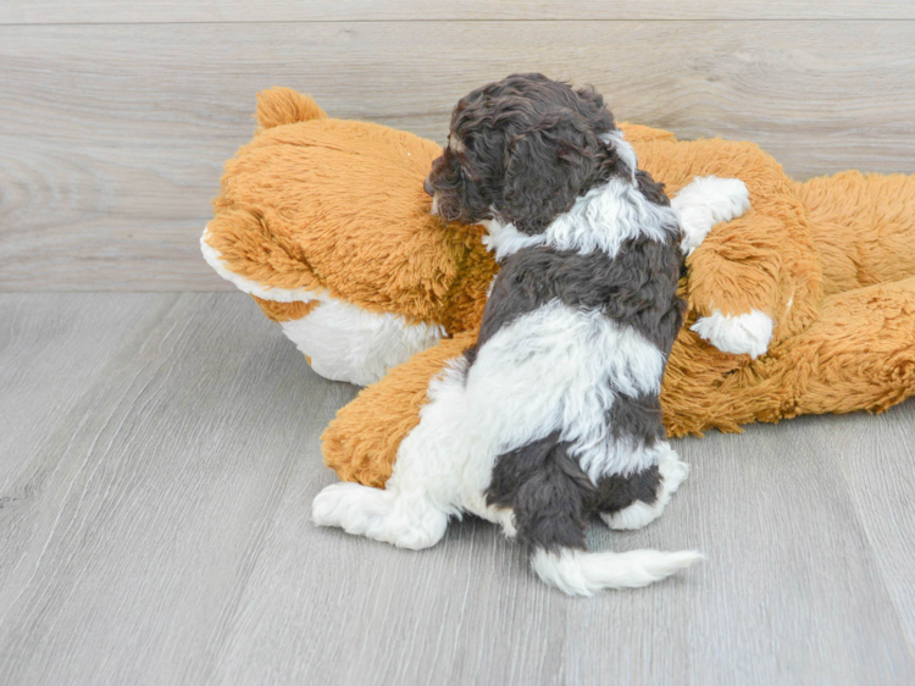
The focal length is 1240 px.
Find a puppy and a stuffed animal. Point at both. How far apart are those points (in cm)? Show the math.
Puppy: at (547, 346), depth ≈ 67.5 cm
Stuffed animal: at (743, 286), depth ≈ 75.0 cm
Difference in the image plane ≈ 12.1 cm
Depth difference = 75.0 − 67.5 = 7.5 cm
Distance = √(difference in the image plane² + depth difference²) = √(12.1² + 7.5²) = 14.2 cm
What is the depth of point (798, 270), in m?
0.79
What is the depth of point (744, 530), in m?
0.72
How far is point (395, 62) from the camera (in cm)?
90.8
